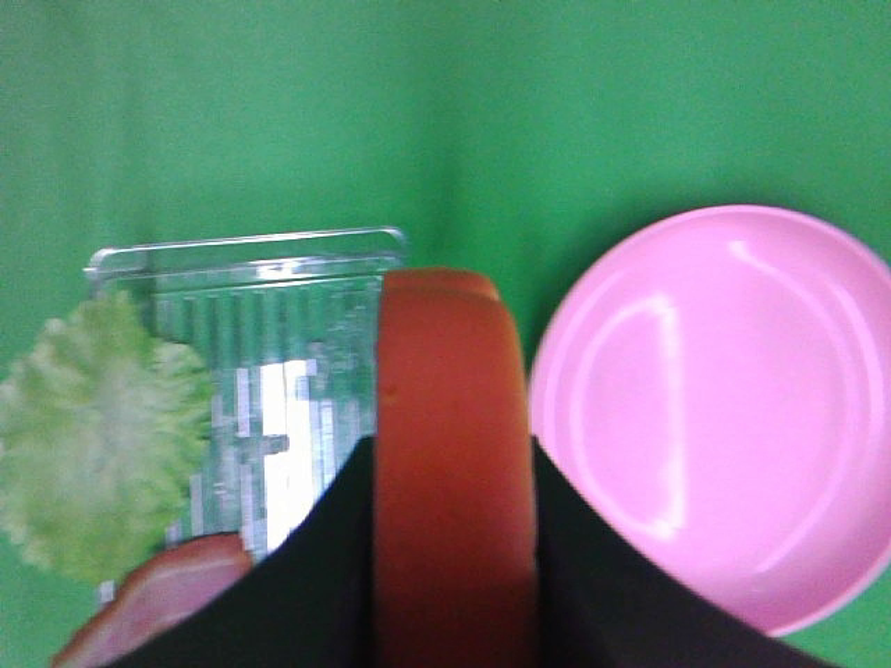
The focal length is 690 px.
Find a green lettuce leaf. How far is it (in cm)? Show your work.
Location: (106, 407)
Opposite edges: (106, 297), (106, 579)
Size in the image = 579 - 297 = 282 px
True size: about 11.4 cm
Depth = focal length * true size / size in the image = 690 * 11.4 / 282 = 27.9 cm
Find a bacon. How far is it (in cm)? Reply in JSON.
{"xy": [187, 576], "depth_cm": 32.8}
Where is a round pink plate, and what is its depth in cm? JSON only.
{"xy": [710, 400], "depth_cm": 35.7}
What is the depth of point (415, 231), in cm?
35.0
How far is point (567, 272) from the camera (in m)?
0.356
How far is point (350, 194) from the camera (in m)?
0.347
